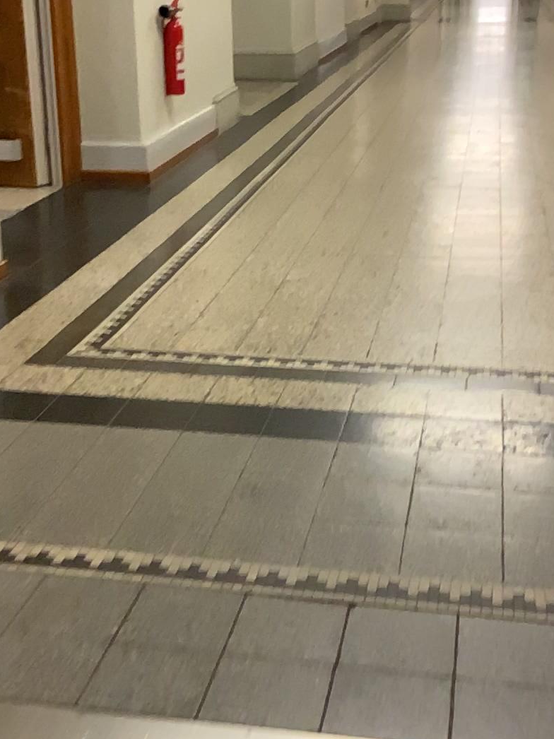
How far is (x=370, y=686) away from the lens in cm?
190

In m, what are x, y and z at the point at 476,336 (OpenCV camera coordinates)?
(0.63, -0.10, 3.52)

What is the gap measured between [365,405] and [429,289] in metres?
1.08

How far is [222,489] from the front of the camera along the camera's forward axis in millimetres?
2560

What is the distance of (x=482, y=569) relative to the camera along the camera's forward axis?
87.8 inches

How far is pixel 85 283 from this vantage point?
13.3 feet

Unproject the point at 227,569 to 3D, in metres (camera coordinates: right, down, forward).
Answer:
(-0.10, 0.39, 2.24)

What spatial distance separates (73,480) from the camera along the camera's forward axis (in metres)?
2.63

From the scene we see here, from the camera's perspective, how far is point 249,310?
377cm

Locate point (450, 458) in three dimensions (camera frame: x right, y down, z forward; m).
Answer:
(0.42, 0.21, 2.71)

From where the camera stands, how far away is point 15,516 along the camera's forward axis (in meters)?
2.46

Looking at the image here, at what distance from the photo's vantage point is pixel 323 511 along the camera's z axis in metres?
2.46

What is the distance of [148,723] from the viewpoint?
182cm
